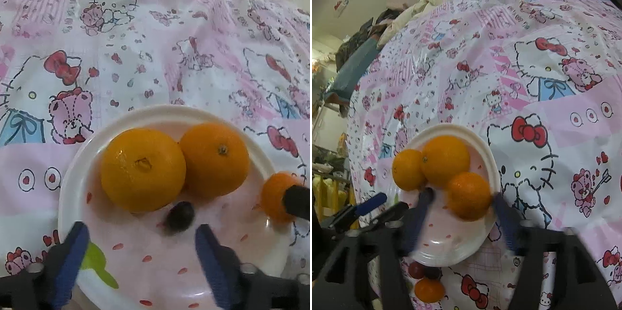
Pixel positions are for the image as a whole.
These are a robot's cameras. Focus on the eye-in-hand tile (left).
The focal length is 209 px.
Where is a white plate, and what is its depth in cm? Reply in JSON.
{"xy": [160, 282], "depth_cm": 14.8}
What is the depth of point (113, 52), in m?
0.206
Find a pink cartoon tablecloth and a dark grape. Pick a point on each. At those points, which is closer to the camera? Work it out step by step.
Pink cartoon tablecloth: at (38, 59), depth: about 20.0 cm
Dark grape: at (180, 216), depth: about 16.3 cm
Comparison: 16.3 < 20.0
Closer: dark grape
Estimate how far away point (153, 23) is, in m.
0.243
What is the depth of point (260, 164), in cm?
18.2
